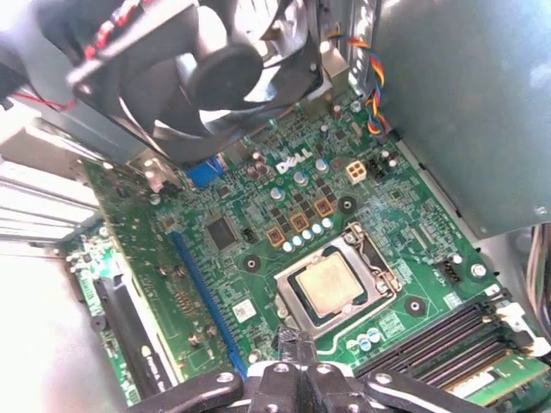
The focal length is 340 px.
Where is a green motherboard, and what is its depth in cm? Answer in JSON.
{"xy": [258, 218], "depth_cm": 24.2}
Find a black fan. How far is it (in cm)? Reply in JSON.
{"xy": [229, 72], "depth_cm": 14.7}
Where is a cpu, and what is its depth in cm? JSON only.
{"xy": [332, 284], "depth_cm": 21.8}
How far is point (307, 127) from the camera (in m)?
0.249
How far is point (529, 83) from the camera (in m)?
0.117
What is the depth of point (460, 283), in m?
0.203
